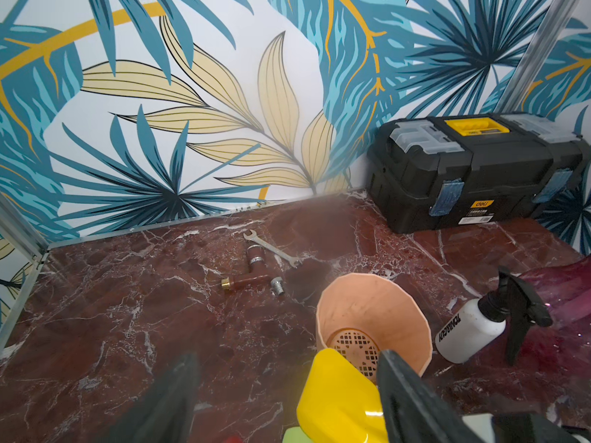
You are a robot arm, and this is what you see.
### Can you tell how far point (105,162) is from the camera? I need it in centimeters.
47.9

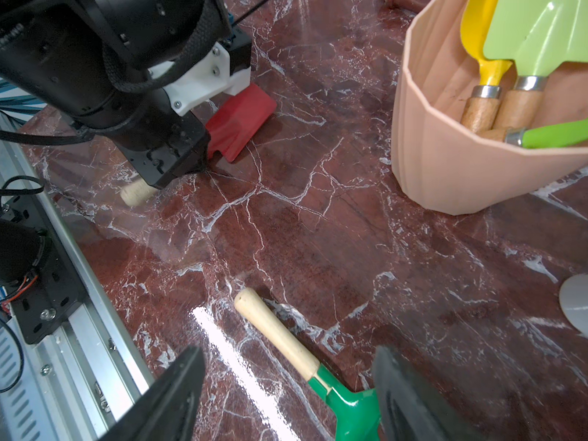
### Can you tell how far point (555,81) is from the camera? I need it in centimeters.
18.1

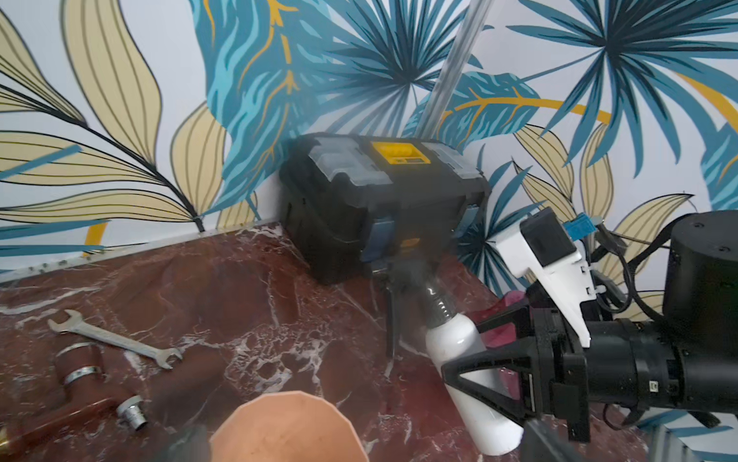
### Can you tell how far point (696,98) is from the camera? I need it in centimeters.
52.4

